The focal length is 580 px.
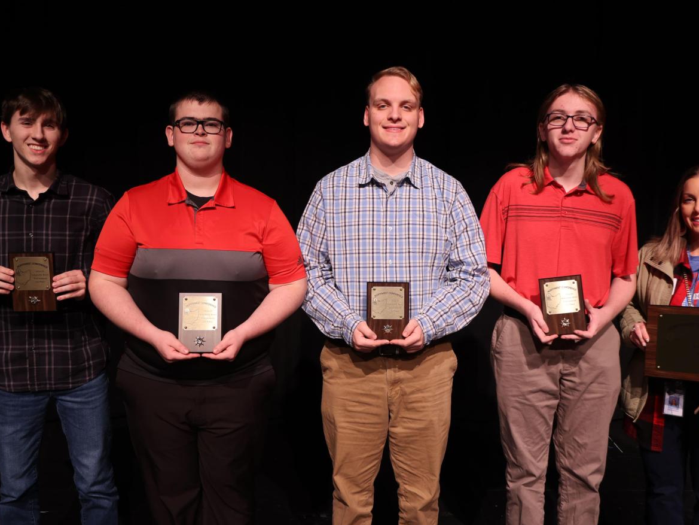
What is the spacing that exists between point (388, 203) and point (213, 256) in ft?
2.15

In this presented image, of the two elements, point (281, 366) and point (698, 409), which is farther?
point (281, 366)

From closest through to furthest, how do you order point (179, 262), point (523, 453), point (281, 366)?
point (179, 262) → point (523, 453) → point (281, 366)

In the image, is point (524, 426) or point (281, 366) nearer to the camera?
point (524, 426)

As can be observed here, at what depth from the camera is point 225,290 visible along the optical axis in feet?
6.11

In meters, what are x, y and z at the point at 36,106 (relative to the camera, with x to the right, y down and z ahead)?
(-1.11, -0.55, 2.07)

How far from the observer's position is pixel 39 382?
2.07m

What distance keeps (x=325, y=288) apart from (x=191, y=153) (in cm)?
65

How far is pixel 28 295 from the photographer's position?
1.99 metres

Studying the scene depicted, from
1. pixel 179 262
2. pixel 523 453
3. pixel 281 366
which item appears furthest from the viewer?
pixel 281 366

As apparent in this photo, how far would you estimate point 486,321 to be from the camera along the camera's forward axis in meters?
3.96

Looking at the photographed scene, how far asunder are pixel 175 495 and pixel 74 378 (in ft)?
1.89

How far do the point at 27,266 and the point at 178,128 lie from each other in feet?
2.33

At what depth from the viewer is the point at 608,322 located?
2.16 metres

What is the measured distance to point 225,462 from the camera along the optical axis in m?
1.91

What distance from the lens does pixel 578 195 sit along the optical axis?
2192 millimetres

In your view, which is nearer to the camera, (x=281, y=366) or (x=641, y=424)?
(x=641, y=424)

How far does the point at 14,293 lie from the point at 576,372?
2035 mm

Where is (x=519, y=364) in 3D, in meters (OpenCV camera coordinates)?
(0.65, 0.39, 2.18)

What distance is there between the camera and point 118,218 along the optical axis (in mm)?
1880

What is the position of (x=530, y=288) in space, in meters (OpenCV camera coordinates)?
(0.69, 0.10, 2.18)

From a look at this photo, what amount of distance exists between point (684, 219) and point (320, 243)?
4.51 ft

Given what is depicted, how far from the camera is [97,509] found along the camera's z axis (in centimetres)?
218
